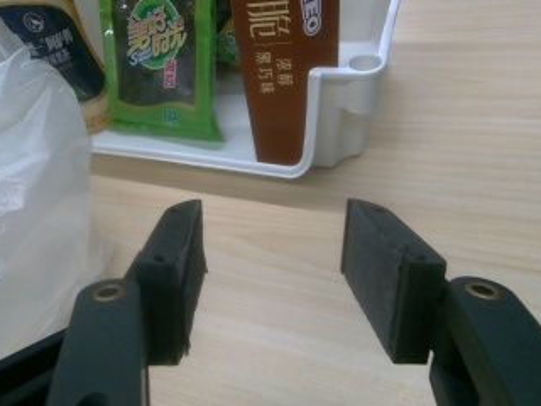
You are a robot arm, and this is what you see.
Tell which is farther away: the spot at pixel (60, 212) or the spot at pixel (205, 386). Reply in plain English.
I think the spot at pixel (205, 386).
How far would I have to move to get from the spot at pixel (530, 188) to the spot at pixel (63, 176) in a straight line? Roughly is fine. Reply in plain English.
I'd say 0.25 meters.
I want to know how far the spot at pixel (467, 170) is from the camera. Roughly is fine. Reply in plain English.
About 0.24 meters from the camera.
Along the viewing direction, how far away is the spot at pixel (530, 188)? Roughly is fine. Reply in plain English.
Depth: 0.23 meters.
Seen from the camera, which is farther off, the spot at pixel (176, 322) or the spot at pixel (63, 176)? Reply in plain English.
The spot at pixel (63, 176), it's more distant.
From this vantage point, how far off is the spot at pixel (44, 315)? Roughly is fine. Reply in plain English.
0.15 meters or so.
